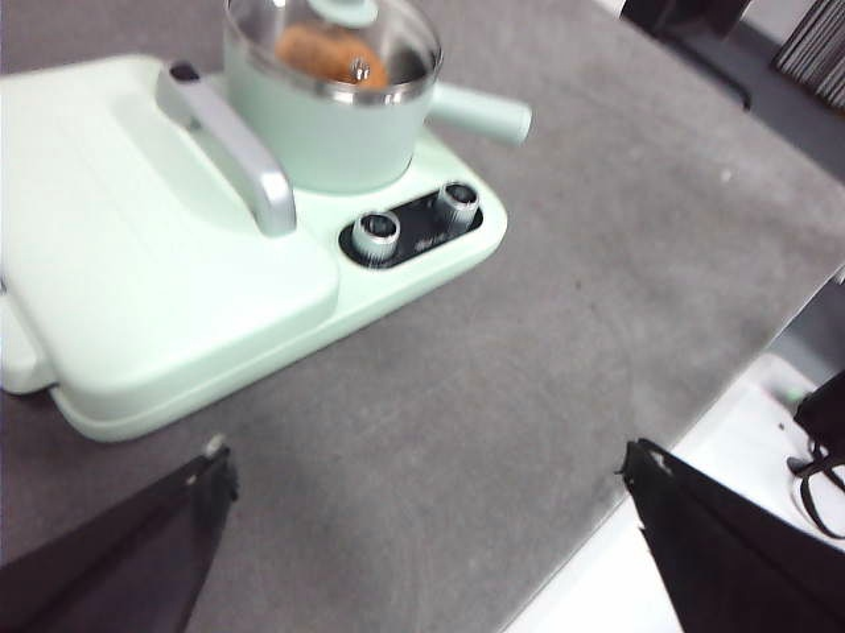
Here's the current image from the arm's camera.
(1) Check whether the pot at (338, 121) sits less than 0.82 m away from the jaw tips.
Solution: Yes
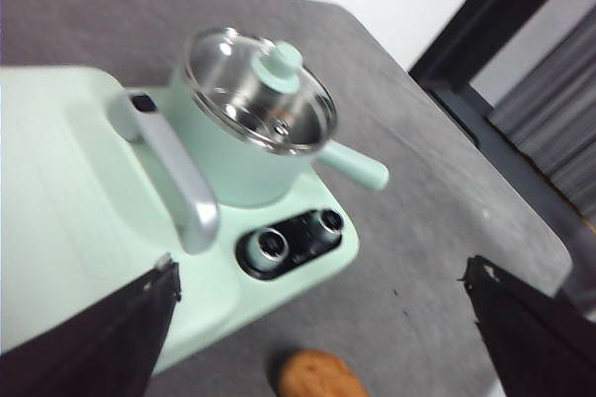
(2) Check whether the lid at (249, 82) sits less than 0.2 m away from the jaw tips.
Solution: No
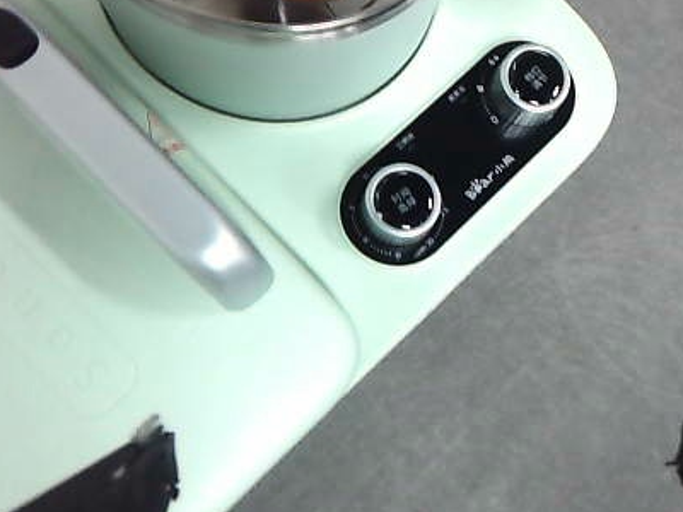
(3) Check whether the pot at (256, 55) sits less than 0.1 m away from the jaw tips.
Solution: No
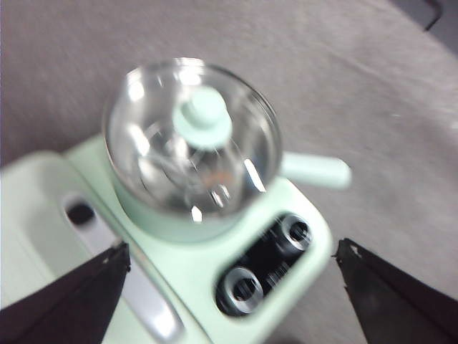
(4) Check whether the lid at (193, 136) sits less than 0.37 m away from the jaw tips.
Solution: Yes
